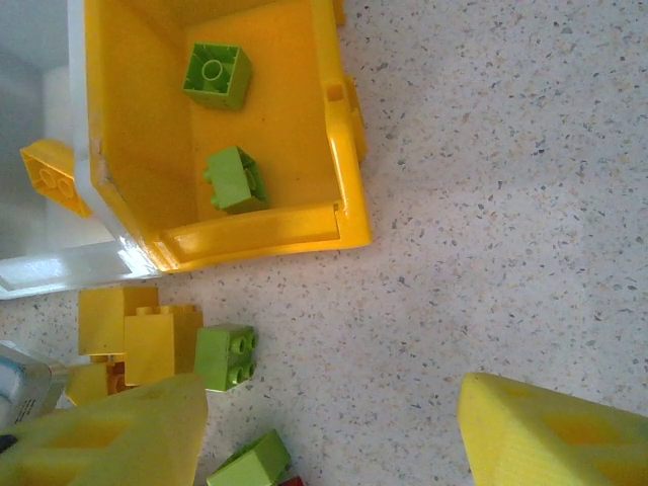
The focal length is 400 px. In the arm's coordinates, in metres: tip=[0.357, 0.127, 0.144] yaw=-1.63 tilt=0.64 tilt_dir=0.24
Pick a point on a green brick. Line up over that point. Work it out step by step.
Green brick: pixel (225, 356)
Going straight down, the gripper lands at: (382, 343)
Error right in the image ≈ -0.080 m
Error up in the image ≈ -0.006 m
Image right, in the arm's axes = (cos(yaw), sin(yaw)) = (cos(-1.63), sin(-1.63)) = (-0.059, -0.998)
Image up, in the arm's axes = (-sin(yaw), cos(yaw)) = (0.998, -0.059)
Move = error right × image right + error up × image up = -0.080 × (-0.059, -0.998) + (-0.006) × (0.998, -0.059) = (-0.001, 0.080) m
Goal = tip + move = (0.357, 0.127) + (-0.001, 0.080) = (0.356, 0.207) m
Distance to move = √((-0.001)² + 0.080²) = 0.080 m
Lined up already (within 0.02 m)? 0.080 ≥ 0.02, so no
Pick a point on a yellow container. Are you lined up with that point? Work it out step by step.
Yellow container: pixel (263, 234)
Going straight down, the gripper lands at: (382, 343)
Error right in the image ≈ -0.054 m
Error up in the image ≈ 0.057 m
Image right, in the arm's axes = (cos(yaw), sin(yaw)) = (cos(-1.63), sin(-1.63)) = (-0.059, -0.998)
Image up, in the arm's axes = (-sin(yaw), cos(yaw)) = (0.998, -0.059)
Move = error right × image right + error up × image up = -0.054 × (-0.059, -0.998) + 0.057 × (0.998, -0.059) = (0.060, 0.051) m
Goal = tip + move = (0.357, 0.127) + (0.060, 0.051) = (0.417, 0.178) m
Distance to move = √(0.060² + 0.051²) = 0.079 m
Lined up (within 0.02 m)? 0.079 ≥ 0.02, so no
